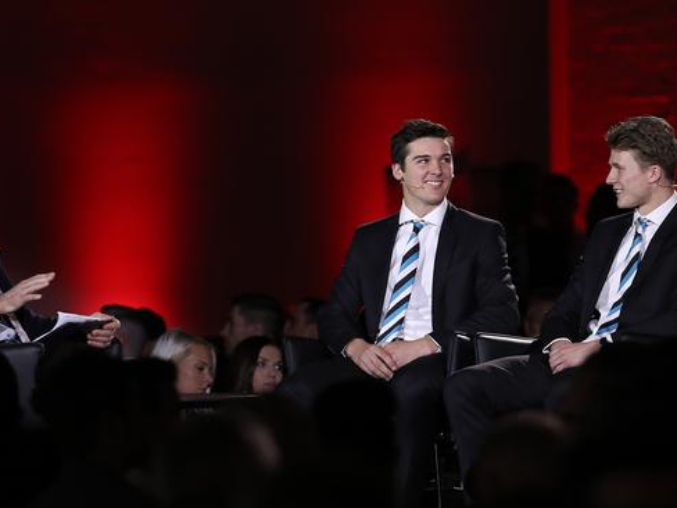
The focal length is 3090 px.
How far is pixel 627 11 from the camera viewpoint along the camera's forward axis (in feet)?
53.7

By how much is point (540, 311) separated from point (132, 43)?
3679 millimetres

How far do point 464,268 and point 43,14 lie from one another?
232 inches

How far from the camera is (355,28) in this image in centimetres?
1697

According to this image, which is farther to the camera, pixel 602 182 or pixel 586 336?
pixel 602 182

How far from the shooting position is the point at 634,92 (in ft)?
53.3

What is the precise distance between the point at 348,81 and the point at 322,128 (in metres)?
0.30

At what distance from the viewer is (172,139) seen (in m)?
16.8

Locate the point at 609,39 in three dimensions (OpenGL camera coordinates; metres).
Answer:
(1.44, 1.14, -16.45)

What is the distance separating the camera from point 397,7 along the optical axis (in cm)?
1699

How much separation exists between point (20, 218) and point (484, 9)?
2.91 m

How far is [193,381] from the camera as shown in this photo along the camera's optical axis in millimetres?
12525

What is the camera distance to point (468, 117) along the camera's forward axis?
17.1 m

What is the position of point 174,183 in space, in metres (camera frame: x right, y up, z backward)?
(-0.89, 0.38, -16.79)

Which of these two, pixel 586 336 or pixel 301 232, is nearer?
pixel 586 336

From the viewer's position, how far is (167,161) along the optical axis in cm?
1677

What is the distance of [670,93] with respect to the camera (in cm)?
1607

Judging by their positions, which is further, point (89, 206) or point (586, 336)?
point (89, 206)

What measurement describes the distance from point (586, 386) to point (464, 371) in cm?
378

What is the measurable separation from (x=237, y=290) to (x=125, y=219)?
0.78m

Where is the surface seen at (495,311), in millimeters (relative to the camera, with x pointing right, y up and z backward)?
(549, -201, -10765)
